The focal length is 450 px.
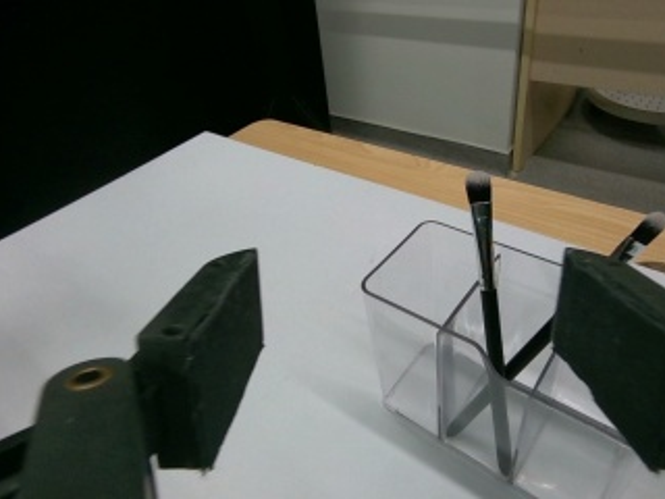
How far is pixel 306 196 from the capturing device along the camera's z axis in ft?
1.52

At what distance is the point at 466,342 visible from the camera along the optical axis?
6.92 inches

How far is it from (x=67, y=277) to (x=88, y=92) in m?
0.97

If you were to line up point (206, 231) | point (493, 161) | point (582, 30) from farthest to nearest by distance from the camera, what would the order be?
point (493, 161)
point (582, 30)
point (206, 231)

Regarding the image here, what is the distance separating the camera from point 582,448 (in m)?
0.17

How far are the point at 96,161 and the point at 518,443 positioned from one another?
4.415 ft

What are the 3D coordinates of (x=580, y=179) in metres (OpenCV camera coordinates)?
(0.825, -0.232, 1.431)

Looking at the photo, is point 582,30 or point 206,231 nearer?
point 206,231

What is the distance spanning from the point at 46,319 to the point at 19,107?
3.101 feet

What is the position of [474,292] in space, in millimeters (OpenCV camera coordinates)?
(65, 19, 201)

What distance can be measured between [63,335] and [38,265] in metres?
0.12

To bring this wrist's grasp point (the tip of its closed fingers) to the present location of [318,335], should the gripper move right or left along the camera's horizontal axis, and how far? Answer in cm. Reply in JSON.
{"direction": "left", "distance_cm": 2.7}

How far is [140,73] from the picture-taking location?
4.227 ft

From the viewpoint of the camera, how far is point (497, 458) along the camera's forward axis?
0.22 metres

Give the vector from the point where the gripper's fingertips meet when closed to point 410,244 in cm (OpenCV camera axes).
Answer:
(2.2, -0.9, 11.7)

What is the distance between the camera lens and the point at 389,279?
222 millimetres

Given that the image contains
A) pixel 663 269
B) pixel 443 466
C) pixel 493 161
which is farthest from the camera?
pixel 493 161

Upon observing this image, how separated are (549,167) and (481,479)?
4.967ft

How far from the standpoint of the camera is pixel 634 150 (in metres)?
1.51

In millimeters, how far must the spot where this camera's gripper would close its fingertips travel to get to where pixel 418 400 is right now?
147

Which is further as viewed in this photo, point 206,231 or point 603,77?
point 603,77

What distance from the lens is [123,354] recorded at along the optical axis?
0.34 metres

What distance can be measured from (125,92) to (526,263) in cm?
132.7

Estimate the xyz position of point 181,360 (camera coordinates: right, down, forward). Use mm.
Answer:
(-21, 16, 65)

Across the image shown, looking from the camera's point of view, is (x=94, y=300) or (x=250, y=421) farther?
(x=94, y=300)

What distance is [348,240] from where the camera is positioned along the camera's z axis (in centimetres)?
39.8

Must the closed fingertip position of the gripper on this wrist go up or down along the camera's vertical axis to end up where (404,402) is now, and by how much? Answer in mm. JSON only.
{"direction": "down", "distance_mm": 79}
